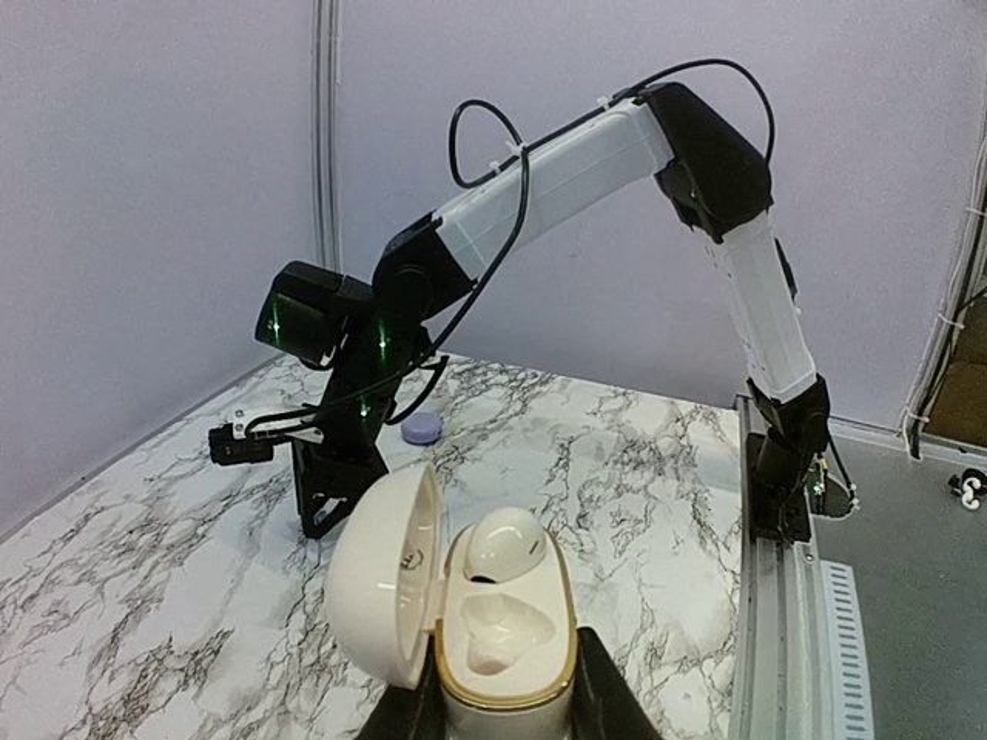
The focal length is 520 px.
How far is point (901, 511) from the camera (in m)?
0.50
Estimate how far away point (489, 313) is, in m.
0.84
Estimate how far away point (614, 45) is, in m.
0.60
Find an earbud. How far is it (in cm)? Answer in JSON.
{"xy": [509, 540], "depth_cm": 9.4}
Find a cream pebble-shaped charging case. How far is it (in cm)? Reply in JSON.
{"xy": [505, 635], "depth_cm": 7.8}
